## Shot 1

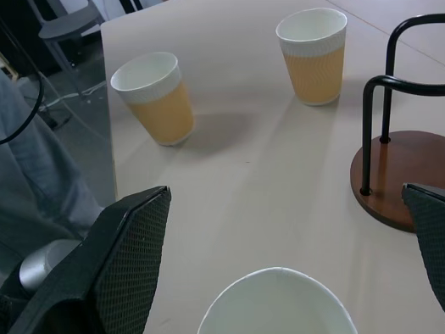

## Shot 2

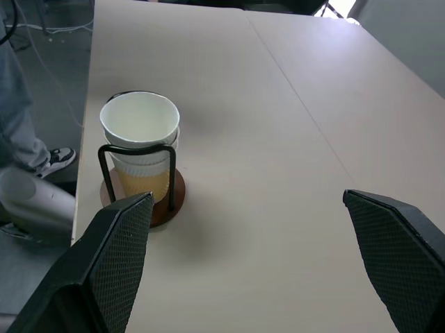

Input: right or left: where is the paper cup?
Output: Left.
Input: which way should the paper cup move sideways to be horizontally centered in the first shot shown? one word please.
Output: Left.
